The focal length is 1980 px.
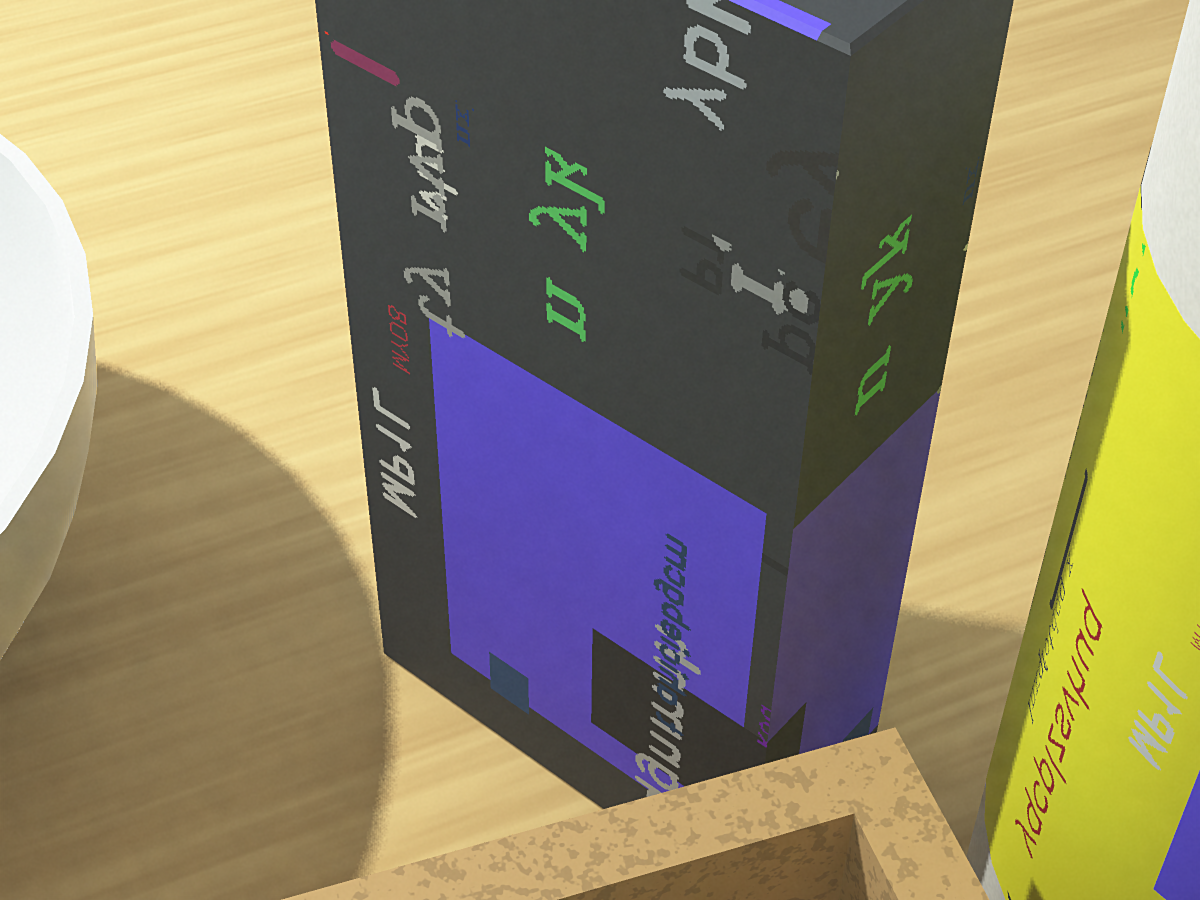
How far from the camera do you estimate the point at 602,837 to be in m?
0.26

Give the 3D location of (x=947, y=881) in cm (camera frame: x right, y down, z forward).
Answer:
(4.4, 5.5, 25.2)

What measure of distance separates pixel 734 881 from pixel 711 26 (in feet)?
0.37

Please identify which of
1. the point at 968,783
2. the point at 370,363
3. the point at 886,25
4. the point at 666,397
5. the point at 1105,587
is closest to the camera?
the point at 886,25

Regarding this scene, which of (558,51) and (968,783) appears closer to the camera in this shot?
(558,51)

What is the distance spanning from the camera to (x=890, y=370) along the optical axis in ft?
0.87

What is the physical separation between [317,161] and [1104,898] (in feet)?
0.93

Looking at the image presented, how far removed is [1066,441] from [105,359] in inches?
8.08

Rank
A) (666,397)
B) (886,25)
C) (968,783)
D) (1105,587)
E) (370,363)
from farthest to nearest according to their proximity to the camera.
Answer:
(968,783) → (370,363) → (666,397) → (1105,587) → (886,25)

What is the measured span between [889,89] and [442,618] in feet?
0.51

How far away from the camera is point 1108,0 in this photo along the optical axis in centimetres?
53.0

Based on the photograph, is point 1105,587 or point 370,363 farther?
point 370,363

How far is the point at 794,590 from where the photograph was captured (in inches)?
10.90

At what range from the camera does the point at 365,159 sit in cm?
28.3

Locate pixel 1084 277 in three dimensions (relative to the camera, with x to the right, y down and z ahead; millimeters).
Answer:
(110, -39, 450)

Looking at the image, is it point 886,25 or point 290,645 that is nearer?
point 886,25

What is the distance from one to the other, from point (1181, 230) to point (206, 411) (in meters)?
0.26

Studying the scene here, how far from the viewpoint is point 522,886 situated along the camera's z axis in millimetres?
251

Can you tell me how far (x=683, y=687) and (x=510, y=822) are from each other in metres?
0.06

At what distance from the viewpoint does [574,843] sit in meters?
0.26

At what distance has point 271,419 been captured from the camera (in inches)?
16.34

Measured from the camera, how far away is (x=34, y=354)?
366 millimetres

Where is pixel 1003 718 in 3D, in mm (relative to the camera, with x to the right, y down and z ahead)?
(60, 40, 292)
